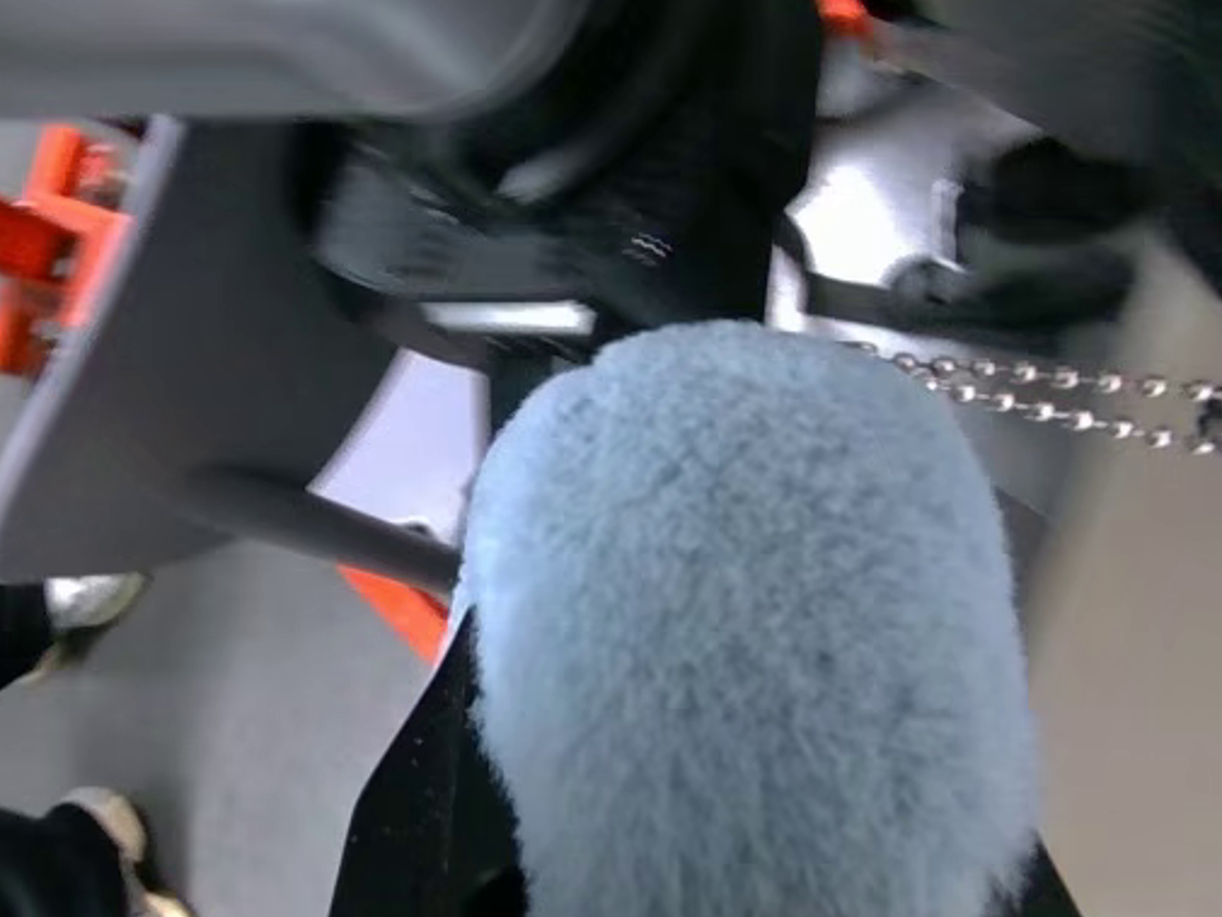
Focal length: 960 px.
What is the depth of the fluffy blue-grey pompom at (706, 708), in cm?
6.2
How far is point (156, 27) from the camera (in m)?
0.136
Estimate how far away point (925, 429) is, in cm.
6.7
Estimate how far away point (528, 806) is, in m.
0.061
